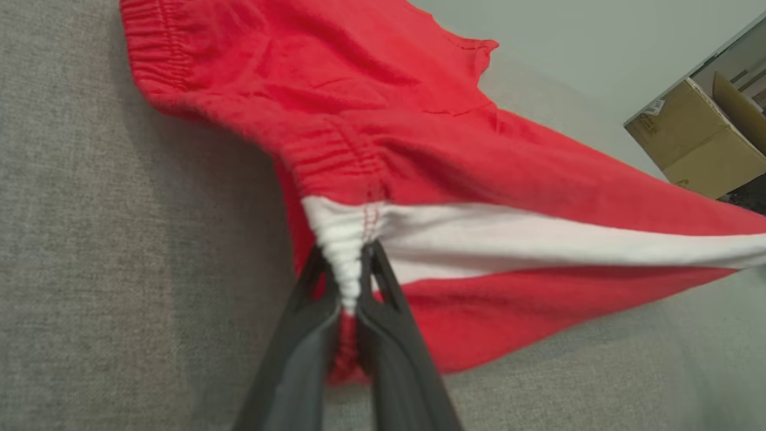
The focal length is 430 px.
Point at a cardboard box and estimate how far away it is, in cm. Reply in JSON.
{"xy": [704, 135], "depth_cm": 91.2}
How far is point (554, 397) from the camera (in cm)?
19.0
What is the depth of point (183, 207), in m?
0.139
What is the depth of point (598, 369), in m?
0.218
